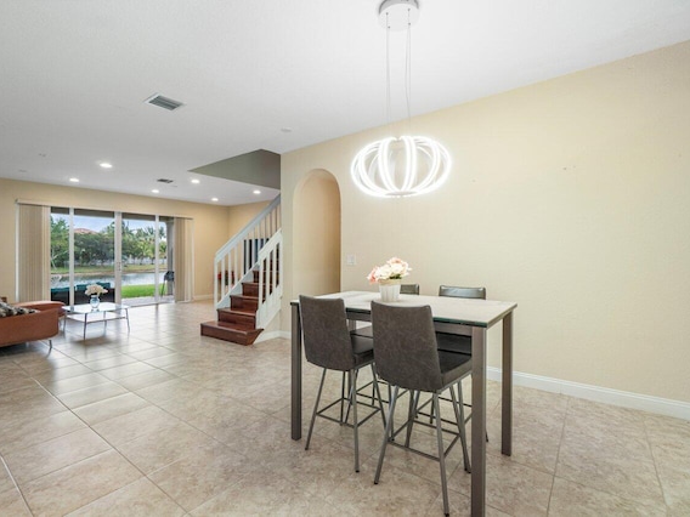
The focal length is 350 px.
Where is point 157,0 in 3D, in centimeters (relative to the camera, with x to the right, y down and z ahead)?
(-112, -154, 211)

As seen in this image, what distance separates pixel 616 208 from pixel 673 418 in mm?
1629

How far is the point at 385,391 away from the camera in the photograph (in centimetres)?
326

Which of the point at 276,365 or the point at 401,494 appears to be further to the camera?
the point at 276,365

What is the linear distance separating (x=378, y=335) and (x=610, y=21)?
2.58 meters

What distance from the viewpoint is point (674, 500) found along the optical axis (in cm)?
179

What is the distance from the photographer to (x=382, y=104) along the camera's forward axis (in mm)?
3600

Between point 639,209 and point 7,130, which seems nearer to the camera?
point 639,209

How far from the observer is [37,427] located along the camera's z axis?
2510 mm

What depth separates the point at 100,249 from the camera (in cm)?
819

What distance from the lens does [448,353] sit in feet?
7.21

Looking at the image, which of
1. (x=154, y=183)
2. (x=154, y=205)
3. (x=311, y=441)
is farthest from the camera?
(x=154, y=205)

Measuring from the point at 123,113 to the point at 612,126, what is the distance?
15.1ft

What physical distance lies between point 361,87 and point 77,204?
7433 millimetres

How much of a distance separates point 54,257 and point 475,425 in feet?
29.5

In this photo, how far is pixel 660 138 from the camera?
8.91ft

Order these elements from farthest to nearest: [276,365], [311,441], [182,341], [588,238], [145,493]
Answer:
[182,341] → [276,365] → [588,238] → [311,441] → [145,493]

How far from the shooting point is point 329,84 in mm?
3175

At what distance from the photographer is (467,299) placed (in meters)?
2.67

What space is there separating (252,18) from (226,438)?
2.77 m

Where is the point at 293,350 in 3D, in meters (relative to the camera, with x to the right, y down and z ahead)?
(-0.35, 0.63, 2.43)

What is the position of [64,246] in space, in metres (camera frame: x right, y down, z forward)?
(-6.07, -0.25, 7.64)

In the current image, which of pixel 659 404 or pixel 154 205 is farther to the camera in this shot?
pixel 154 205
